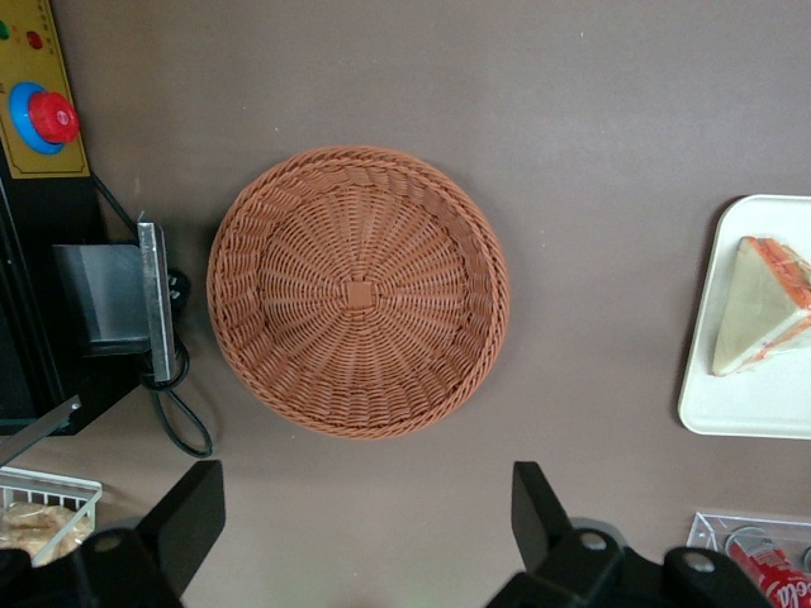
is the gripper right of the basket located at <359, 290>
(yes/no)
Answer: Yes
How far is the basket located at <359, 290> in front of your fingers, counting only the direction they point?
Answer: Around 36.5 cm
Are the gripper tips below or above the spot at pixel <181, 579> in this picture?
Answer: Above
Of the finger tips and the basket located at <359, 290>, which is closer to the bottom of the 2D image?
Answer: The finger tips
